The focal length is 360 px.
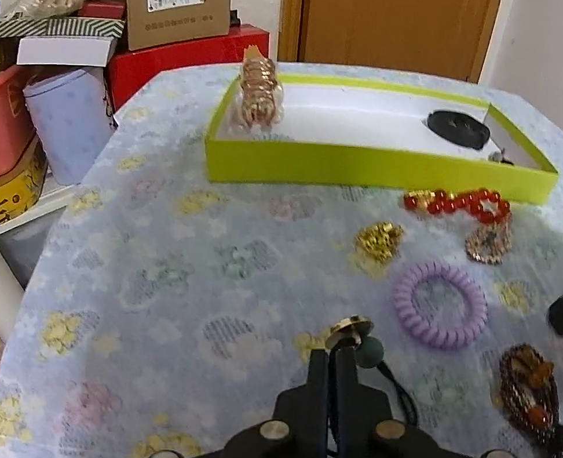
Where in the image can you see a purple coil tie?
(439, 303)

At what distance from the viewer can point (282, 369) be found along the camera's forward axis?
145 millimetres

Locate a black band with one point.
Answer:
(460, 126)

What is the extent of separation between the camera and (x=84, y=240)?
0.205 meters

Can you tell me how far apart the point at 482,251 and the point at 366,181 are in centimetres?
9.4

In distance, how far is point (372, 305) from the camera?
0.171 metres

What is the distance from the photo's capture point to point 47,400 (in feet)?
0.413

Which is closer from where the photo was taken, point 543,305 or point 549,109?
point 543,305

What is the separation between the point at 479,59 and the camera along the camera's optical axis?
124.0 cm

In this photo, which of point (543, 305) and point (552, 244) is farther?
point (552, 244)

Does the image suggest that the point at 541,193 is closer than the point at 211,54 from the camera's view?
Yes

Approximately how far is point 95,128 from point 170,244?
650 millimetres

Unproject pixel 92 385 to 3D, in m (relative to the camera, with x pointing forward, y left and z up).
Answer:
(0.135, 0.088, -0.067)

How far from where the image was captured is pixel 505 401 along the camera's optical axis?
12.3 centimetres

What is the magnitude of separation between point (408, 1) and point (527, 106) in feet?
2.492

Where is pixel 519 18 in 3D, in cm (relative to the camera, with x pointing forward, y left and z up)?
(106.9, -95.2, 93.9)

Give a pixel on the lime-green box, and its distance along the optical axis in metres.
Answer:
[375, 163], 0.236 metres

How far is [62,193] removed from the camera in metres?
0.711

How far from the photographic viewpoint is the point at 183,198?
0.235 m

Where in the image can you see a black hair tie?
[402, 399]

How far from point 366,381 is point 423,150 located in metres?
0.225
